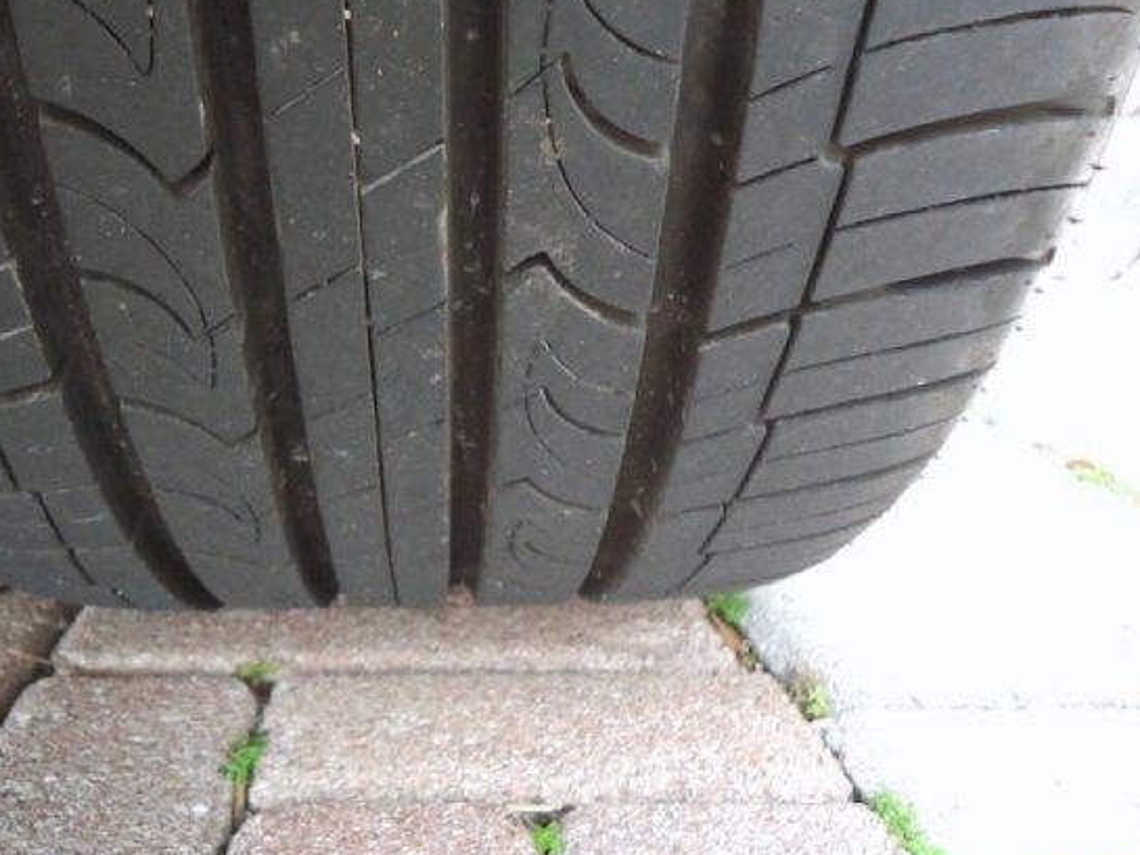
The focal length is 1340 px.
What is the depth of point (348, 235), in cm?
24.2
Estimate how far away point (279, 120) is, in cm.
22.9
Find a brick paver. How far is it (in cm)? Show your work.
Pixel: (400, 640)
Endpoints: (61, 646), (714, 640)
Size in pixels = sqrt((714 - 61)^2 + (646 - 640)^2) = 653 px
Actual size: about 17.7 cm
Distance = focal length * actual size / size in pixels = 1340 * 17.7 / 653 = 36.3 cm
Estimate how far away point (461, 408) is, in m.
0.275
